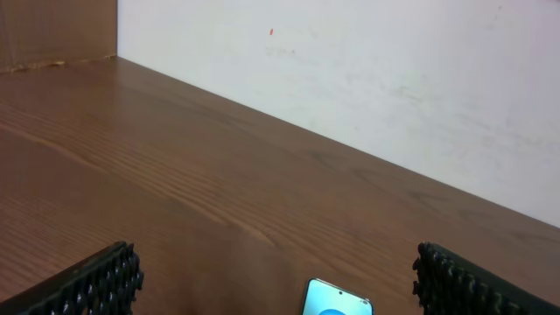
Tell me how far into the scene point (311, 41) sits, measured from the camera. 548 mm
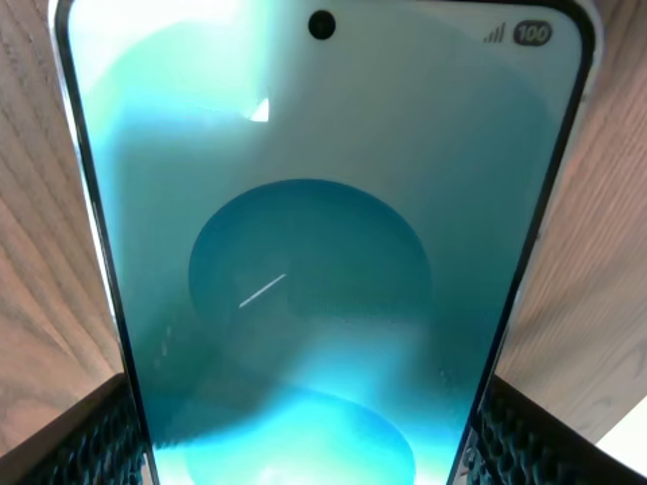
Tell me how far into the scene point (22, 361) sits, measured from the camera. 192 mm
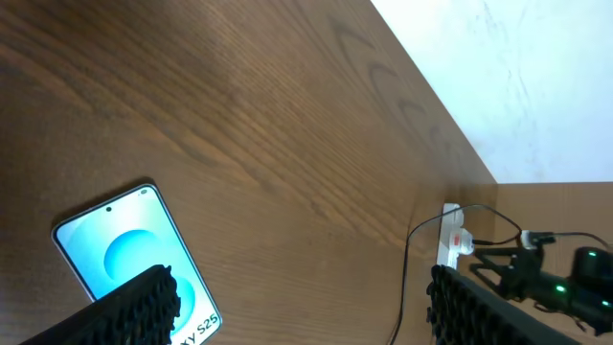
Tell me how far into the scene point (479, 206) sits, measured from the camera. 900 mm
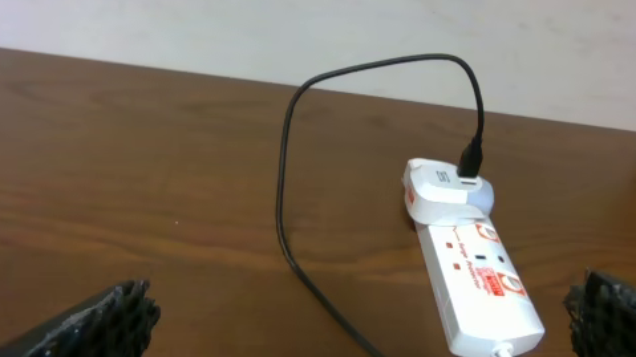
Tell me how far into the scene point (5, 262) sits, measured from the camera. 308 mm
